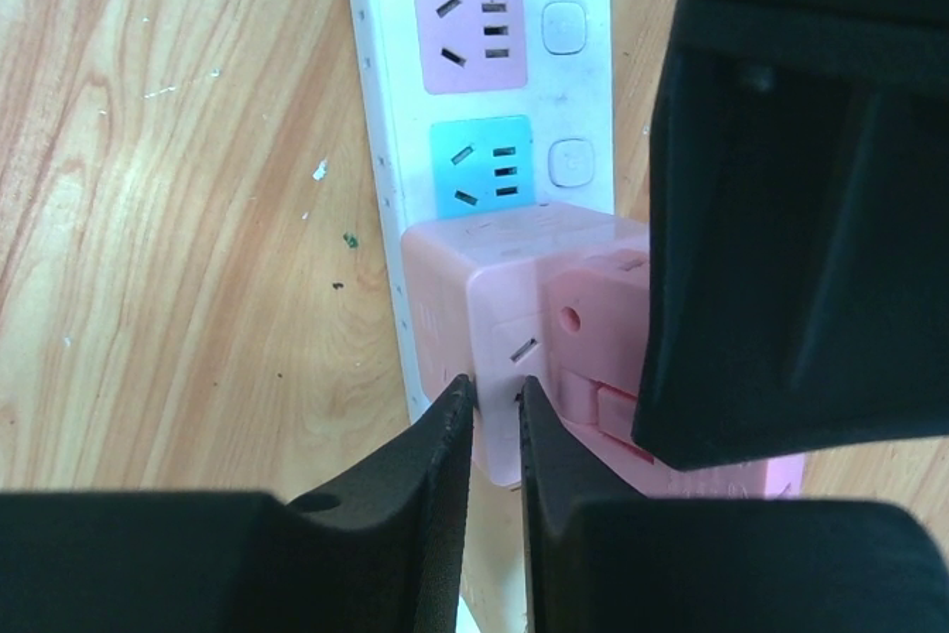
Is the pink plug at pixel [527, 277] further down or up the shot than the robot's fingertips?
The pink plug at pixel [527, 277] is further up in the shot.

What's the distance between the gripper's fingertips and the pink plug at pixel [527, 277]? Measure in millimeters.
Around 28 millimeters, I'd say.

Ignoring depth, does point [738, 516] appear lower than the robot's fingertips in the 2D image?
Yes.

